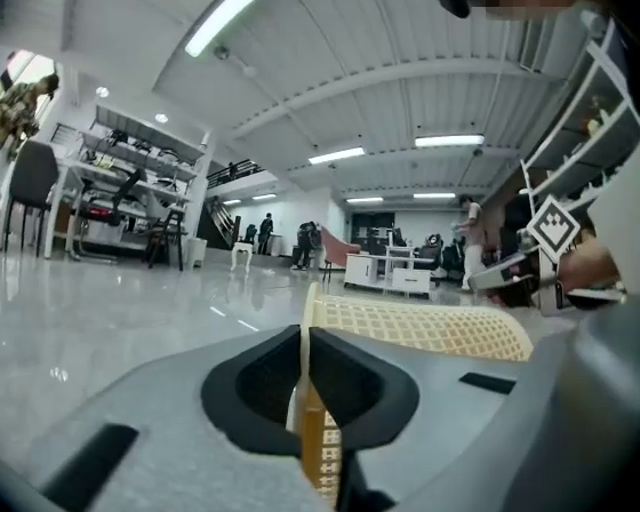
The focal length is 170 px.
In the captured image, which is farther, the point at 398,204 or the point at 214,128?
the point at 398,204

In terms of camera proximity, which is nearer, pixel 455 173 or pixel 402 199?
pixel 455 173

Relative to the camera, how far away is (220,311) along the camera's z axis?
2.430 feet

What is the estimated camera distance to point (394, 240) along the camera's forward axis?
12.241 feet

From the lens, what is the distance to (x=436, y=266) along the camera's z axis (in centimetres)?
353.8

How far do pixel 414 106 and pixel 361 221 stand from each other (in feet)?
13.157

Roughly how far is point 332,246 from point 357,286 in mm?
745

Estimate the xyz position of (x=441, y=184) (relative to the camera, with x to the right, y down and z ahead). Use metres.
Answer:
(3.681, -2.049, 4.379)

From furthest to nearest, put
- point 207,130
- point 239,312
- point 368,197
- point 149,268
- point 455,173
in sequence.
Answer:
point 368,197
point 455,173
point 207,130
point 149,268
point 239,312

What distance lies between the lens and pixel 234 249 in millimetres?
2253

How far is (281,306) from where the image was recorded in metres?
1.009

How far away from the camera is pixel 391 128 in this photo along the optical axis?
2.674m

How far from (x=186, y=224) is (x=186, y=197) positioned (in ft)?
1.670

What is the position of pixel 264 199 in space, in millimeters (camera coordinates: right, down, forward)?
(-2034, -2086, 5924)

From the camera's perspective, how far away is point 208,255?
3.038 m

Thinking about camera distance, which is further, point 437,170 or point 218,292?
point 437,170

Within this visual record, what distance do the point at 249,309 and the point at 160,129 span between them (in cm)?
284.0

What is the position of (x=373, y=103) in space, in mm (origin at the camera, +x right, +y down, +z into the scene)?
(925, -2447, 2157)

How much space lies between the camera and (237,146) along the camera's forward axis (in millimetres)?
3198

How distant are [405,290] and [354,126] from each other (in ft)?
9.817

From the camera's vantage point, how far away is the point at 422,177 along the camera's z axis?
4.232 metres

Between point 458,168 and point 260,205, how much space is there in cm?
630.5

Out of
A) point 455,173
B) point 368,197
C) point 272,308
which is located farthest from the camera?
point 368,197
